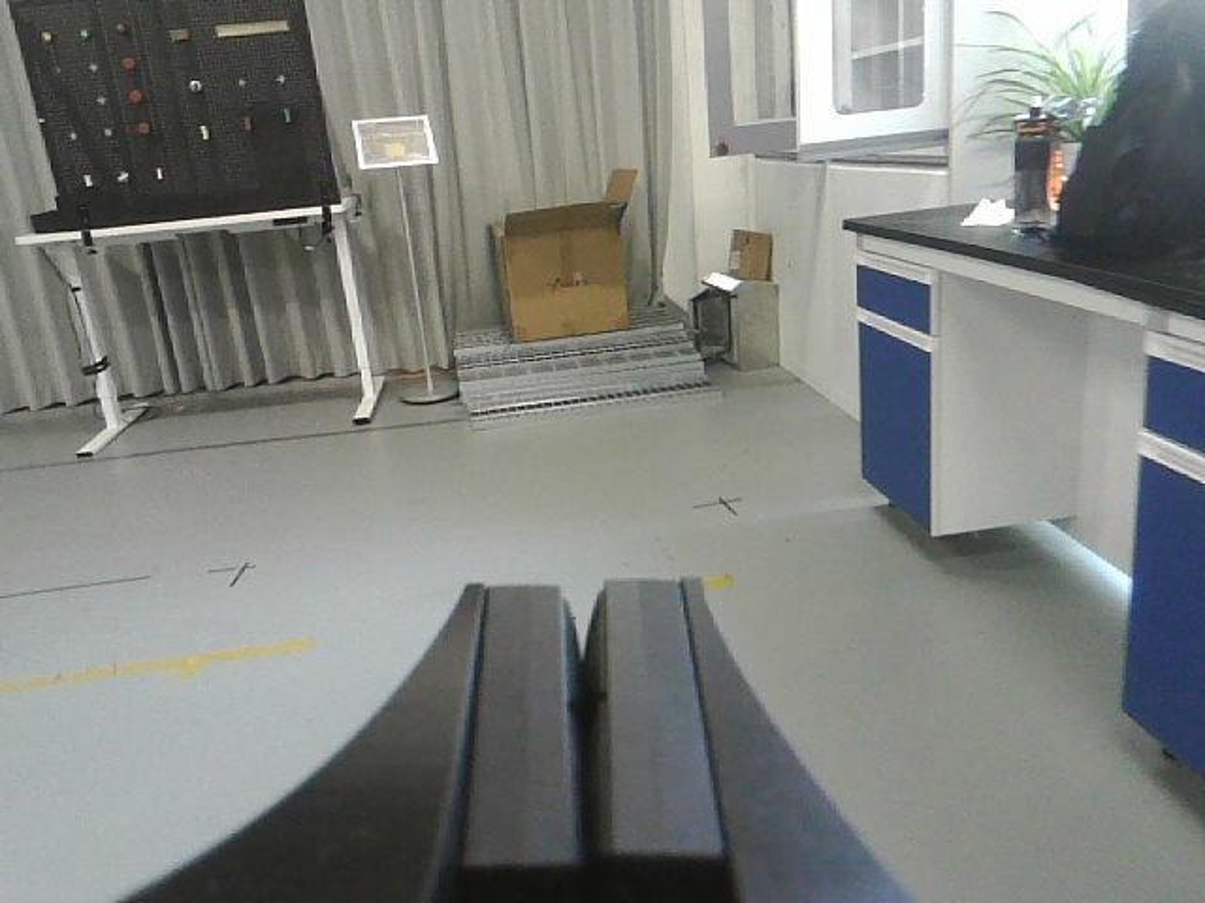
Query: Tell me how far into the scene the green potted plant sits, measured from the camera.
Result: It's roughly 2.168 m from the lens.
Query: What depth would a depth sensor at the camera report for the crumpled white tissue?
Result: The depth is 1.991 m.
